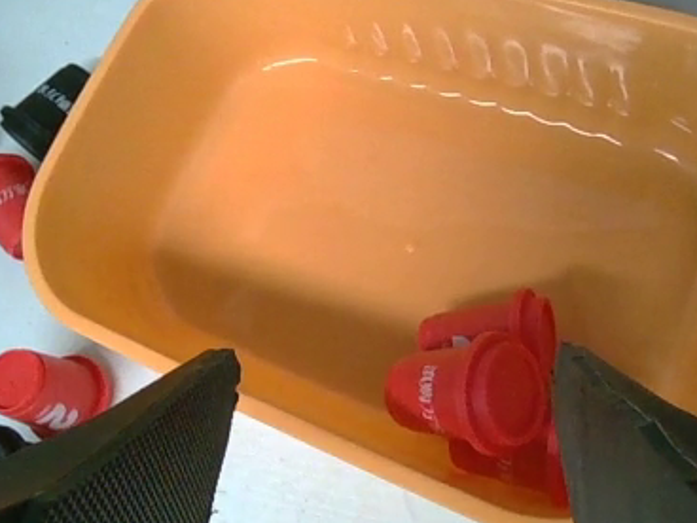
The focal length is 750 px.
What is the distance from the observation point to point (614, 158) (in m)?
0.28

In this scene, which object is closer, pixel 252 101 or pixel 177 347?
pixel 177 347

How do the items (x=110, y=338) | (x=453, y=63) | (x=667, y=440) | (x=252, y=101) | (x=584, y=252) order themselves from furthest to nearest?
(x=252, y=101) → (x=453, y=63) → (x=584, y=252) → (x=110, y=338) → (x=667, y=440)

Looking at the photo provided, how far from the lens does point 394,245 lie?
0.30 meters

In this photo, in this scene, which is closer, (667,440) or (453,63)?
(667,440)

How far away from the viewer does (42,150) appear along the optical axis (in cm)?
34.1

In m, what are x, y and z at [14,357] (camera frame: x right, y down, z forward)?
(-0.125, 0.036, 0.284)

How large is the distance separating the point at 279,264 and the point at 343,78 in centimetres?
8.7

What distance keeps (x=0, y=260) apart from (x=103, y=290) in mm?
94

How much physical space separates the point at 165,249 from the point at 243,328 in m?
0.05

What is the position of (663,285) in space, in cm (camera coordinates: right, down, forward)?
(11.4, 0.9, 26.2)

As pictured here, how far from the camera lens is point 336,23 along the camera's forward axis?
30.6 centimetres

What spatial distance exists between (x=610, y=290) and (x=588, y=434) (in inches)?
6.30

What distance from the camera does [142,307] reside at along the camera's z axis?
1.019 ft

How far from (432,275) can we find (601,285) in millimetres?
63

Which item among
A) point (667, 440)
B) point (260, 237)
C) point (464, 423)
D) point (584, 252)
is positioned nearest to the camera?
point (667, 440)

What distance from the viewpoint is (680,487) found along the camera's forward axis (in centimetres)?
7.9

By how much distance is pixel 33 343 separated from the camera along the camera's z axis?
334mm

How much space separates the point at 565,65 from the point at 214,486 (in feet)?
0.65

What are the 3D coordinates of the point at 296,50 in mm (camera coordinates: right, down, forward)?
(-23, -93, 332)

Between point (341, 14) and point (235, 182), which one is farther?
point (235, 182)

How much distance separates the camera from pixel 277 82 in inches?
13.27

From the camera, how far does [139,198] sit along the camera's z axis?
317 millimetres
